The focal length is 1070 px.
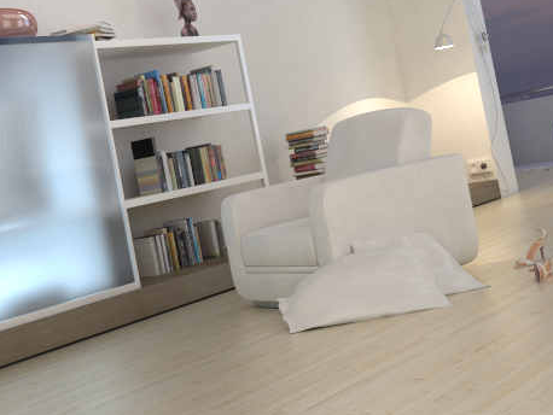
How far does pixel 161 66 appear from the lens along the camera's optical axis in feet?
23.3

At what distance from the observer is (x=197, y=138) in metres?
7.30

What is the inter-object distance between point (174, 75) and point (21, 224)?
186 centimetres

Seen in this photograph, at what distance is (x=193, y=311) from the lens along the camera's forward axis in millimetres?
5684

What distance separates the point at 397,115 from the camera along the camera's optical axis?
17.3 ft

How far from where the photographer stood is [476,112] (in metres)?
9.25

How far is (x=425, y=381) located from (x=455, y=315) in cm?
102

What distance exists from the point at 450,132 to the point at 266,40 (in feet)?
7.10

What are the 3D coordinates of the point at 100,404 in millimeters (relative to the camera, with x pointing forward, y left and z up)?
(3766, 615, -688)

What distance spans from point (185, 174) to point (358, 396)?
3489 mm

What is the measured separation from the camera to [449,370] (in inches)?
133

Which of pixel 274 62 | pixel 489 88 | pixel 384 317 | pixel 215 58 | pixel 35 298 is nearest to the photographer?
pixel 384 317

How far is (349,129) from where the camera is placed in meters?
5.57

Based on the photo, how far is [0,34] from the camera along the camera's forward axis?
209 inches

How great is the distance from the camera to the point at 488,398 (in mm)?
2985

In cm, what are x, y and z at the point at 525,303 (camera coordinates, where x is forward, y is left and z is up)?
(427, -95, -36)

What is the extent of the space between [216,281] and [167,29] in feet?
6.38

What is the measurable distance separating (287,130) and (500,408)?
17.8 ft

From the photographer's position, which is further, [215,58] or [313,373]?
[215,58]

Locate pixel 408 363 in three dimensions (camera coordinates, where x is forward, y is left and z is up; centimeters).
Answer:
(358, -42, -50)

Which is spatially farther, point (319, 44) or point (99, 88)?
point (319, 44)

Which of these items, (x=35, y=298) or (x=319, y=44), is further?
(x=319, y=44)

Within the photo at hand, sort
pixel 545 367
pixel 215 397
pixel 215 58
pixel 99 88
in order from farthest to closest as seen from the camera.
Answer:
pixel 215 58
pixel 99 88
pixel 215 397
pixel 545 367
